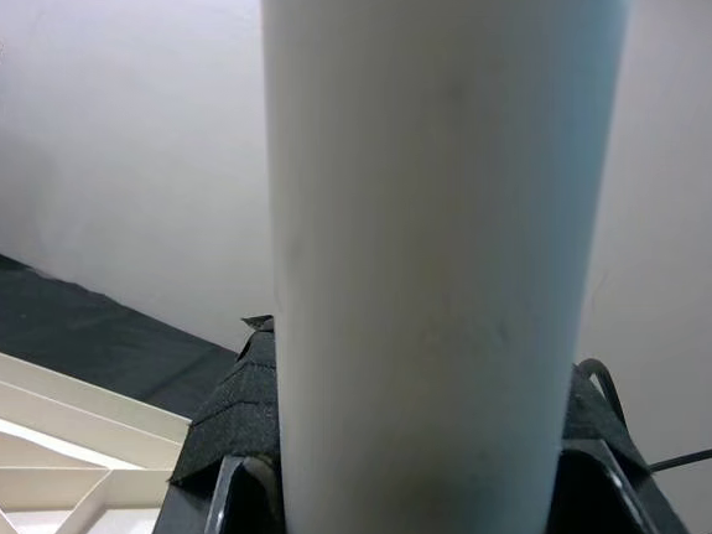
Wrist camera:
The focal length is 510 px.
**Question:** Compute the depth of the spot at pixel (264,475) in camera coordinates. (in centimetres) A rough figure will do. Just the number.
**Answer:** 6

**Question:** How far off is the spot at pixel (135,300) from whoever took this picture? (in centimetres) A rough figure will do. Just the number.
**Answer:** 95

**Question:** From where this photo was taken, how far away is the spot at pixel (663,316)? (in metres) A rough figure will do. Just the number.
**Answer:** 0.85

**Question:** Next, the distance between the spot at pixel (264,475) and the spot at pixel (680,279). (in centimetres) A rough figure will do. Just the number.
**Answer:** 95

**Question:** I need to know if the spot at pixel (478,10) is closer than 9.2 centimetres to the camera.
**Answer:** yes

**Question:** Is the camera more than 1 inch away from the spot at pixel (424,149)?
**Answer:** yes

